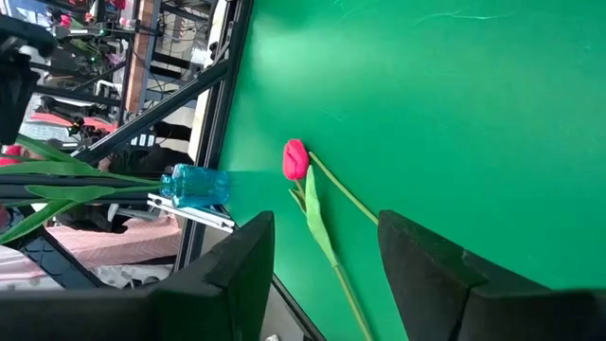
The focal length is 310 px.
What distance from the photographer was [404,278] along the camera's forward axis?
88mm

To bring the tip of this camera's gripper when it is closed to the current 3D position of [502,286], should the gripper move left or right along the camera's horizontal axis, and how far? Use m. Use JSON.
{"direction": "right", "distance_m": 0.027}

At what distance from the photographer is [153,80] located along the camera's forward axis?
1.582 metres

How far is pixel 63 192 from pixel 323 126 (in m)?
0.355

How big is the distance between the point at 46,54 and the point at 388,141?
35.5 centimetres

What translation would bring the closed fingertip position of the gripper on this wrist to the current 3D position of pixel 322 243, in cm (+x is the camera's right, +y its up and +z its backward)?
(0.9, -5.4, -18.6)

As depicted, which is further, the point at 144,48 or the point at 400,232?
the point at 144,48

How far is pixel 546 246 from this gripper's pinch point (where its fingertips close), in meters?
0.136

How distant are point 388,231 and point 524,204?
0.410 ft

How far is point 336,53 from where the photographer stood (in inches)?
12.43

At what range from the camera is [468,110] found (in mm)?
204

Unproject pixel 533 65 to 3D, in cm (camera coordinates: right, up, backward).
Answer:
(13.4, 5.9, -17.6)

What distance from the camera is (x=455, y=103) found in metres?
0.211

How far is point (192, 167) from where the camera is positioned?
47.9cm

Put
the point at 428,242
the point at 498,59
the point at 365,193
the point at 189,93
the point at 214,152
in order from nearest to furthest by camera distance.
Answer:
the point at 428,242 → the point at 498,59 → the point at 365,193 → the point at 189,93 → the point at 214,152

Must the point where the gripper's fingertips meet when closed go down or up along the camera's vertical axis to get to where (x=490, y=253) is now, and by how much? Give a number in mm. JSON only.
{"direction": "down", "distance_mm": 34}

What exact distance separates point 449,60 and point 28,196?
19.64 inches

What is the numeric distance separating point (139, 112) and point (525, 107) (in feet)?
5.568

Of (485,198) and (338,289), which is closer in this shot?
(485,198)

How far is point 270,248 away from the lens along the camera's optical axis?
8.5cm

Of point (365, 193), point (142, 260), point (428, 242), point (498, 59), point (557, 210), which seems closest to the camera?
point (428, 242)

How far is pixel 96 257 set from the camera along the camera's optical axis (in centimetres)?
234.6

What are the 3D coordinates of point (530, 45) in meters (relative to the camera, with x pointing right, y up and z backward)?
(0.133, 0.071, -0.178)

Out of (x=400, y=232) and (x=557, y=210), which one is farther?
(x=557, y=210)

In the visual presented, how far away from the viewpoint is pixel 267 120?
1.384ft

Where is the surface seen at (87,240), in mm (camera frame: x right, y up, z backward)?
(-1621, -547, -2319)

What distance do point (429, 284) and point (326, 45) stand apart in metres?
0.302
